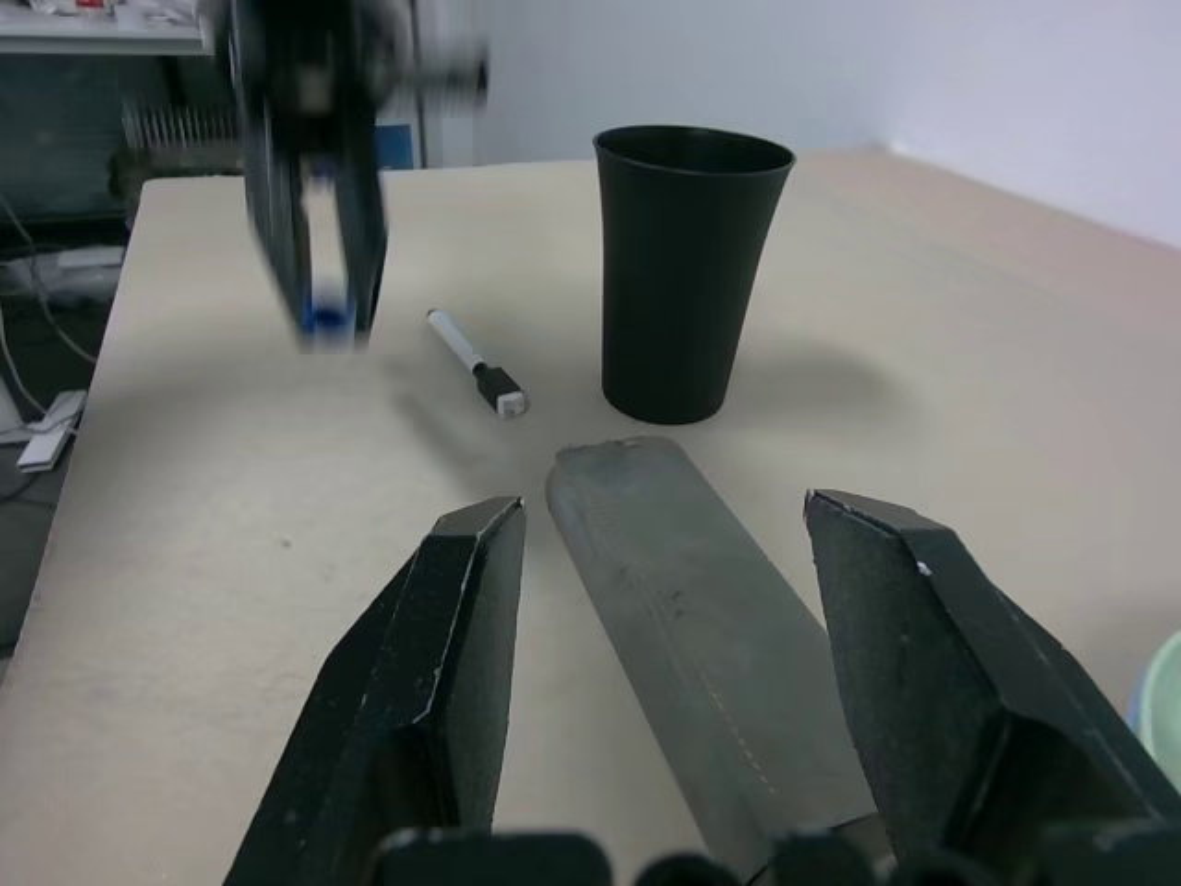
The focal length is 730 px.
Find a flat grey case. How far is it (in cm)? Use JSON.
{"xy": [694, 621], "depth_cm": 19.5}
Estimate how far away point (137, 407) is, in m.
0.325
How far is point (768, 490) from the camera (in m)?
0.295
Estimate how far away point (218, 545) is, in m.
0.255
